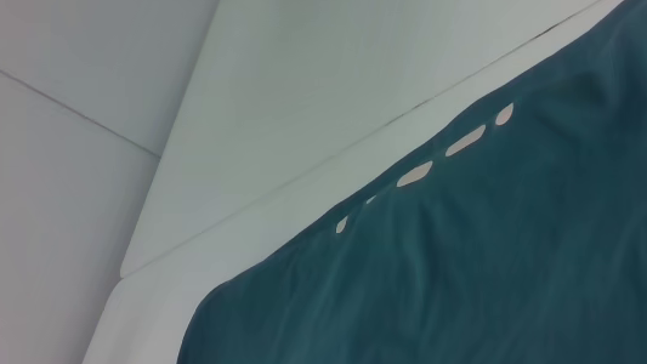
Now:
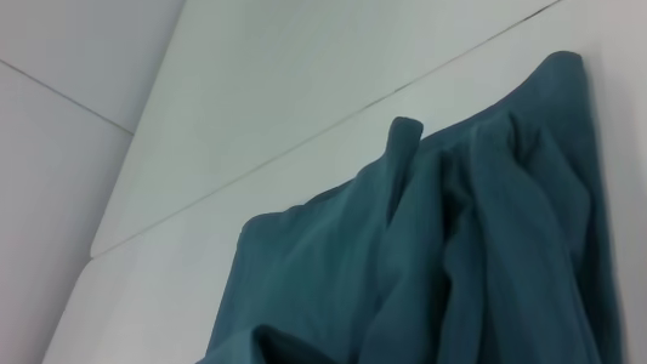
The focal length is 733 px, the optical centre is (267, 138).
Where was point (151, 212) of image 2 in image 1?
[180, 232]
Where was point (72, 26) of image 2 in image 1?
[100, 54]
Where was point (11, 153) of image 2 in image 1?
[44, 178]
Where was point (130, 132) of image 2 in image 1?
[157, 156]
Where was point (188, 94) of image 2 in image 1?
[213, 116]
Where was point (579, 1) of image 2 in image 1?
[585, 19]
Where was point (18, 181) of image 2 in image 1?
[51, 205]
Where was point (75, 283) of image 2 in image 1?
[108, 303]
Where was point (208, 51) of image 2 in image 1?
[231, 75]
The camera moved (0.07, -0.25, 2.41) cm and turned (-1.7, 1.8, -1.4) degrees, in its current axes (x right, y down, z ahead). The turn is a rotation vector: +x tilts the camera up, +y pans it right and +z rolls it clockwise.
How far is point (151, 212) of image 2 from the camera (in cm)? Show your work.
Same point in image 1: (180, 232)
Lens distortion: small
Without the rotation = (180, 232) rotated by (1.7, -1.8, 1.4) degrees = (155, 208)
Shift in x = 155 - 151 = 4 px, too small to triangulate
Depth by eye ~ 83.3 cm
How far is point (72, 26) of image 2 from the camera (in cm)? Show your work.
Same point in image 1: (100, 54)
Lens distortion: small
Without the rotation = (100, 54) rotated by (1.7, -1.8, 1.4) degrees = (77, 27)
Shift in x = 77 - 72 = 5 px, too small to triangulate
Depth by eye ~ 107.3 cm
